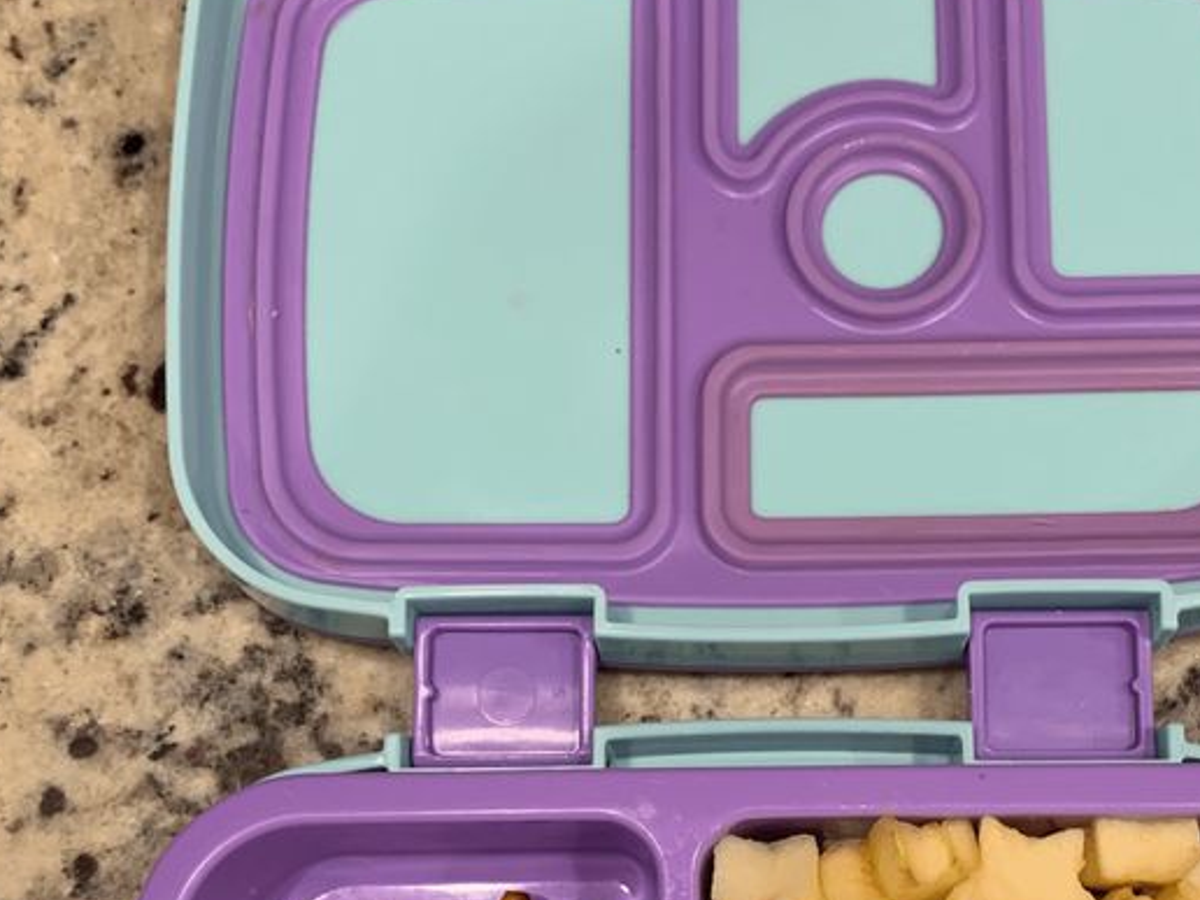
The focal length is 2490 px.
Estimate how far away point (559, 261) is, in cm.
42.4
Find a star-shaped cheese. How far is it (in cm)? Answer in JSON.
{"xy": [1026, 891], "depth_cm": 39.5}
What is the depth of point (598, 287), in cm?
42.3
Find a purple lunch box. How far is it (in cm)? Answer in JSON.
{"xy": [750, 433], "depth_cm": 42.1}
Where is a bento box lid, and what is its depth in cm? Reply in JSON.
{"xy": [782, 198], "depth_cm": 42.5}
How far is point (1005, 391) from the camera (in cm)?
42.1
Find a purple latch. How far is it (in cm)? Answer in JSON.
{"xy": [1063, 684], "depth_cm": 41.1}
